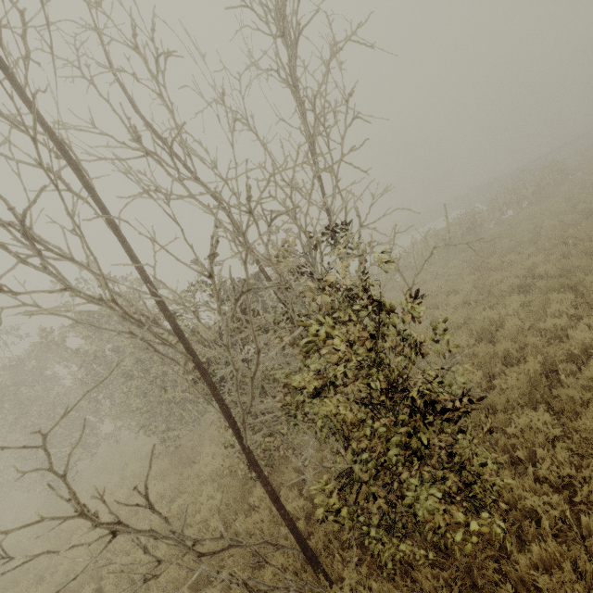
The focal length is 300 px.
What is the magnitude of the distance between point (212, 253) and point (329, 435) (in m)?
3.11

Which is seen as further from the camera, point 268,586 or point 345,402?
point 268,586

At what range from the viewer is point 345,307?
289 cm

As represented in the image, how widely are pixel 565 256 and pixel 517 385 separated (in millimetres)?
7442

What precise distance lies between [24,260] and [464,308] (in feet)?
36.1

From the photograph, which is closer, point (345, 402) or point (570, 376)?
point (345, 402)

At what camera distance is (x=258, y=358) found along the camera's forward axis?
329 cm

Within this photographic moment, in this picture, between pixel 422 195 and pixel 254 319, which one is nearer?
pixel 254 319

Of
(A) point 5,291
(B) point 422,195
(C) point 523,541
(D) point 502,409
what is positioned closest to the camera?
(A) point 5,291

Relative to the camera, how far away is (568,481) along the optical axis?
12.9 ft

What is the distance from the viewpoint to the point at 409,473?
226cm

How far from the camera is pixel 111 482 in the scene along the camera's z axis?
9984mm

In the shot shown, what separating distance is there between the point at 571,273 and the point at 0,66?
12060 mm

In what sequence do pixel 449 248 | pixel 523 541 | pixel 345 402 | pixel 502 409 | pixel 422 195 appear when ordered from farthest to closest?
1. pixel 422 195
2. pixel 449 248
3. pixel 502 409
4. pixel 523 541
5. pixel 345 402

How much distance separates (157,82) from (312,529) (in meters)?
6.90

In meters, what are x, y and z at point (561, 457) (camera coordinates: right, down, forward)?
(3.55, 2.15, 3.96)

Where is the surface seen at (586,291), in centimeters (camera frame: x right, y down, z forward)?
(707, -12, 722)

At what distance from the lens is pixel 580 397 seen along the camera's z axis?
4.86 metres

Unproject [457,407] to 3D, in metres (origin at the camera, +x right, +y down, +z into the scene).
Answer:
(1.20, 0.82, 2.21)

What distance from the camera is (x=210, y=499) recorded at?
632 centimetres

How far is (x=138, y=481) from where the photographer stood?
10.0 m
